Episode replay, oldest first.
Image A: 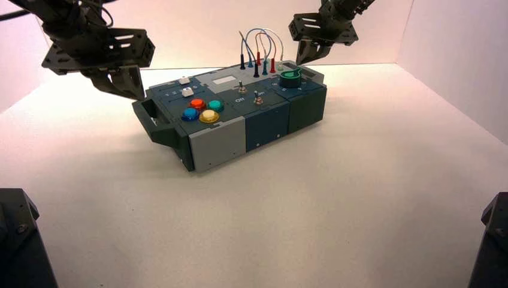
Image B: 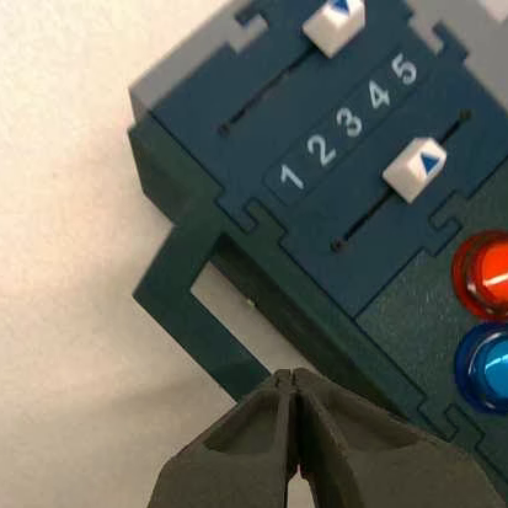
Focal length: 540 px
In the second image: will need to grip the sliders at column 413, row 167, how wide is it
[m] 0.014 metres
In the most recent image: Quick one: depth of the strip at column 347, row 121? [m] 0.191 metres
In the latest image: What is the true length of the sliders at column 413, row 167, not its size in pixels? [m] 0.021 metres
